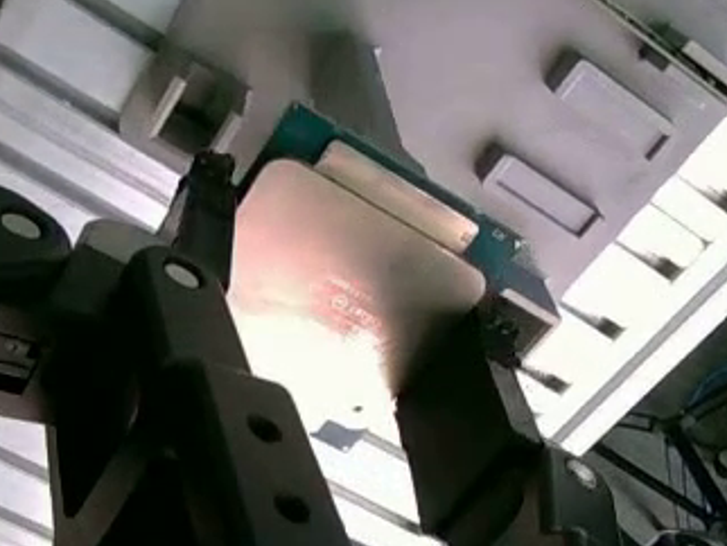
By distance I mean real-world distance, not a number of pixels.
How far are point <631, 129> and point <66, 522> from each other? 34.1 cm
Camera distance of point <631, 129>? 39.4 cm
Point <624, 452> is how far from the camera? 147.1 cm
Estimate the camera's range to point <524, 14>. 37.9 cm
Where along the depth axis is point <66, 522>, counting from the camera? 9.7 cm
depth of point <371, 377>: 15.5 cm
